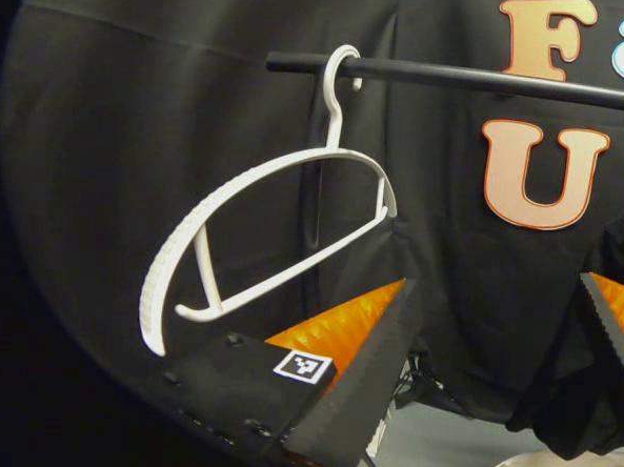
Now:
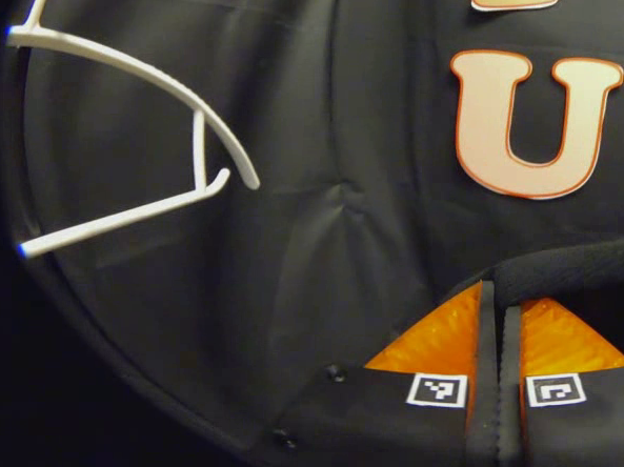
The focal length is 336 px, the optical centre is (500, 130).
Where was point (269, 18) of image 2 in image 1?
[343, 85]
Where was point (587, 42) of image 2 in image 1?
[584, 116]
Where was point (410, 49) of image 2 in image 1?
[449, 113]
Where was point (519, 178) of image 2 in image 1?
[531, 214]
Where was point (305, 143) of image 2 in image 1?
[365, 183]
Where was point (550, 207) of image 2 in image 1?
[553, 236]
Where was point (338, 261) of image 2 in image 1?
[382, 276]
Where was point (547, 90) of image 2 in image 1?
[553, 152]
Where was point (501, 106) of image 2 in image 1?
[519, 163]
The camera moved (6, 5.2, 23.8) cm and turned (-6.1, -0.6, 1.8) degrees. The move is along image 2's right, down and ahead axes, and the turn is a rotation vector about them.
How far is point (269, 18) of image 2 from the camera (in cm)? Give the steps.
In image 1: (343, 85)
Lens distortion: too large to triangulate
Estimated depth ≈ 49.3 cm
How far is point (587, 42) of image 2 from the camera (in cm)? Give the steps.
In image 1: (584, 116)
Lens distortion: too large to triangulate
Estimated depth ≈ 63.8 cm
